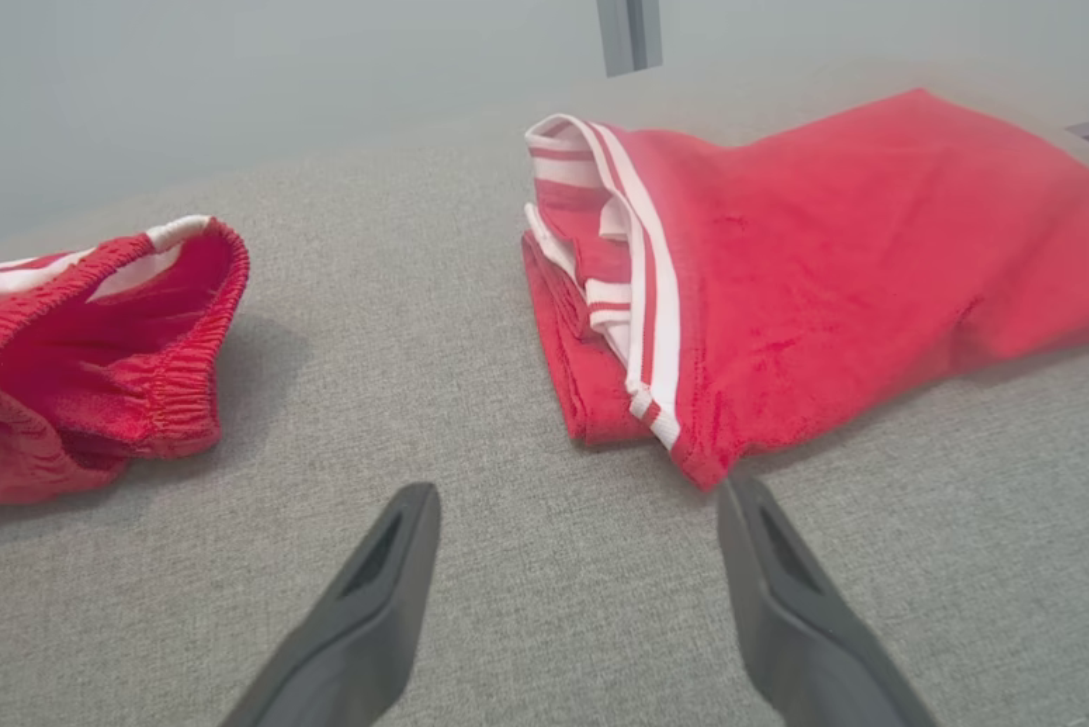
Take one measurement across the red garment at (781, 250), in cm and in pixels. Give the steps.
Actual size ≈ 20.3 cm
Opposite edges: (540, 332), (1066, 154)
Size in pixels = √((1066 − 540)² + (332 − 154)²) = 555 px
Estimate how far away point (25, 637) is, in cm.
20.0
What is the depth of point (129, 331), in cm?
22.4
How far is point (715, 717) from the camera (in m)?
0.170
